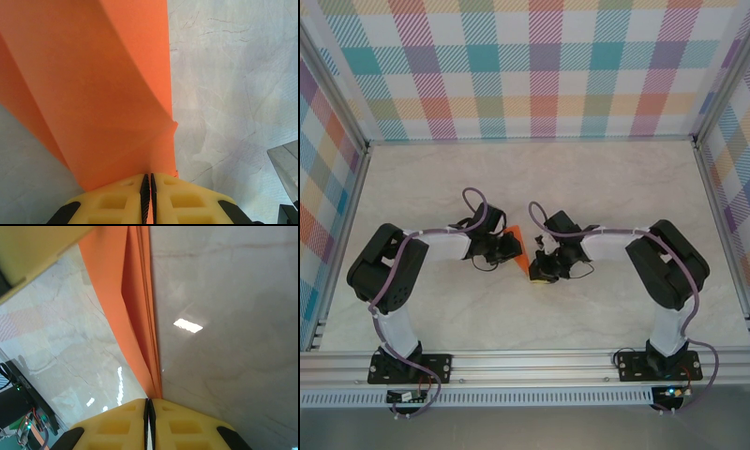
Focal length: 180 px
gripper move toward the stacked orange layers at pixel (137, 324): left by 0.005 meters; up by 0.044 meters; forward by 0.004 meters
